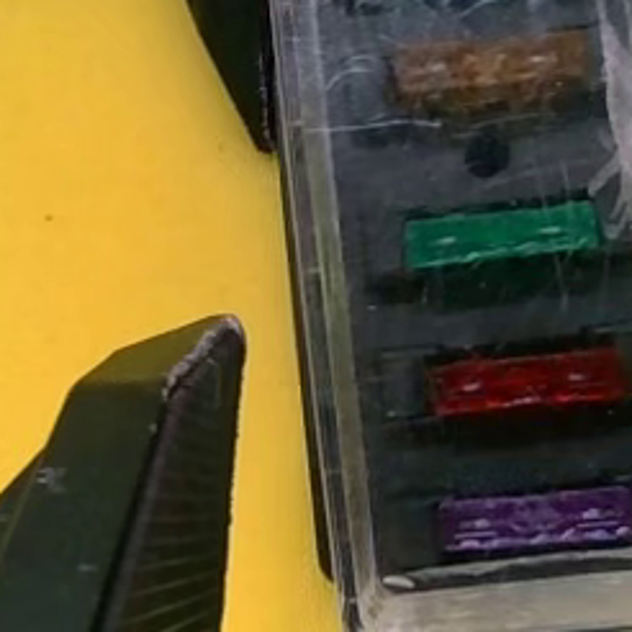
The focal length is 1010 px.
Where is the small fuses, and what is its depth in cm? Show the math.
Position in the image: (504, 232)
Endpoints: (405, 245), (596, 224)
Apparent span = sqrt((596 - 405)**2 + (245 - 224)**2) = 192 px
True span ~ 1.9 cm
Distance = focal length * true span / apparent span = 1010 * 1.9 / 192 = 10.0 cm
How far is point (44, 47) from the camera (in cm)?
13.9
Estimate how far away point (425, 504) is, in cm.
9.8
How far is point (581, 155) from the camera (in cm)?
10.1
